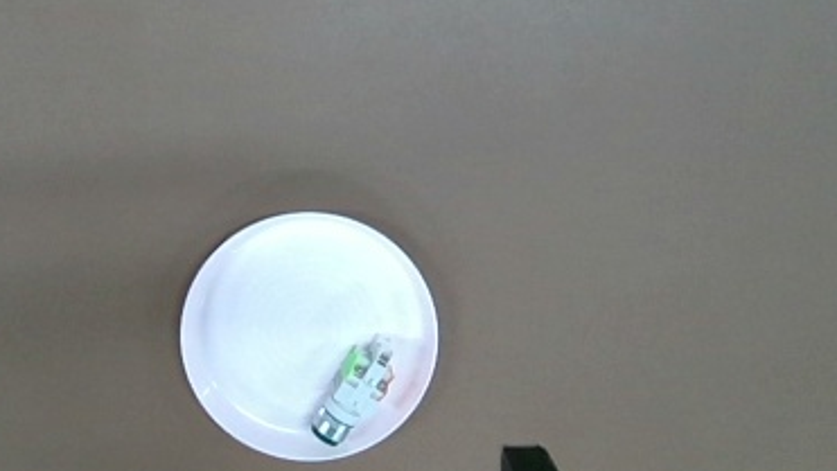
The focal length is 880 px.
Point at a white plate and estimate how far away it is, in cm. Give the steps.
Location: (298, 289)
Edge pixels: (181, 336), (436, 336)
Size in the image = 436 - 181 = 255 px
True size: about 18.4 cm
Distance = focal length * true size / size in the image = 880 * 18.4 / 255 = 63.5 cm
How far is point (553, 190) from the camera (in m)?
0.62
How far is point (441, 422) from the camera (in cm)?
64.7
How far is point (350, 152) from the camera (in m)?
0.62
